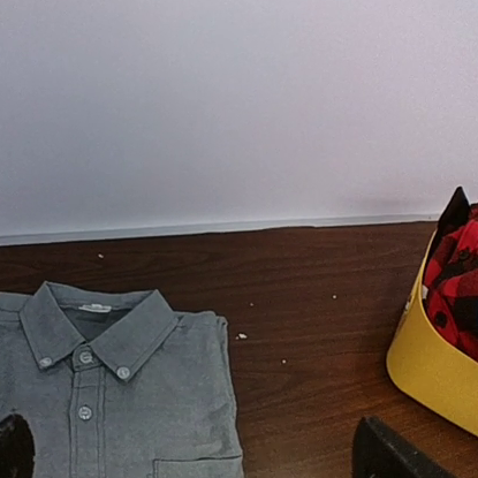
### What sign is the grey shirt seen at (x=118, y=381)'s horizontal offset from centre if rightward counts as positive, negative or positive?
negative

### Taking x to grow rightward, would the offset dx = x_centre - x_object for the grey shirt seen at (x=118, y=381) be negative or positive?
positive

